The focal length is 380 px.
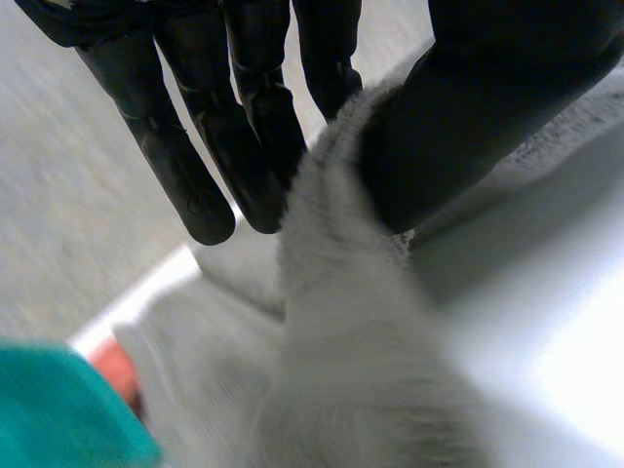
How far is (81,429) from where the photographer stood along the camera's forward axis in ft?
0.549

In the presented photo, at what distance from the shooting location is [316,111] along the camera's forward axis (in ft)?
2.456

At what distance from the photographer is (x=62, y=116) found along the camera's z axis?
519 millimetres

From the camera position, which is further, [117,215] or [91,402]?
[117,215]

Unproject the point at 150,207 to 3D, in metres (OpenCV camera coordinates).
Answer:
(-0.249, -0.046, 0.586)

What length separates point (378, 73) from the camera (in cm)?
83.6

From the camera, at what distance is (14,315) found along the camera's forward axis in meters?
0.497

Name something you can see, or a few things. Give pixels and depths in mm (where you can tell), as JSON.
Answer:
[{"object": "towel", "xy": [341, 322]}, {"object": "green cloth", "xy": [58, 409], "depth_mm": 172}]

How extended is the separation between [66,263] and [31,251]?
4.4cm

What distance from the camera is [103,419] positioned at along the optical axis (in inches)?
7.18

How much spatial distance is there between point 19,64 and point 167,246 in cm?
30.2

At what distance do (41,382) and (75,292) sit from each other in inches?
15.95

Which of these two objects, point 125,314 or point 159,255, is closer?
point 125,314

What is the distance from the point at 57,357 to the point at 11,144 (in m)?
0.418

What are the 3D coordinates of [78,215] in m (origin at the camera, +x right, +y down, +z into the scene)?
(-0.329, -0.030, 0.533)

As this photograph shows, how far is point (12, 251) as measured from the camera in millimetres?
494

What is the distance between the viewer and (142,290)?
537mm
